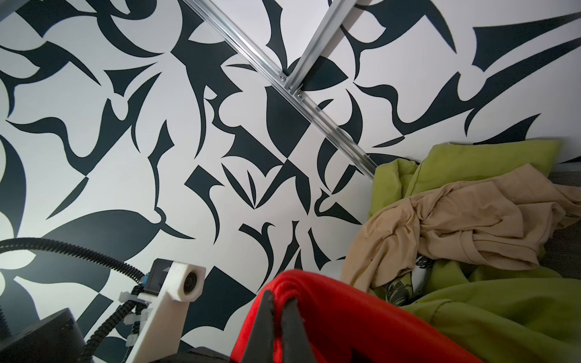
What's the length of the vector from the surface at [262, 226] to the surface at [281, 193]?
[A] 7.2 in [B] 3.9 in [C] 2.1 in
B

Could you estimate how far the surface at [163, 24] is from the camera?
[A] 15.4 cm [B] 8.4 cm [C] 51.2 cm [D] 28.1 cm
C

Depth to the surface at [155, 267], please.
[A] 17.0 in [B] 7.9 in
B

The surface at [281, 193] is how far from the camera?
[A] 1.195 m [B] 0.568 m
B

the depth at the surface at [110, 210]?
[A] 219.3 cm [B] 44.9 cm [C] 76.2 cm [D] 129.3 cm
B

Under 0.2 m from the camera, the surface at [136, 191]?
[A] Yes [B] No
B

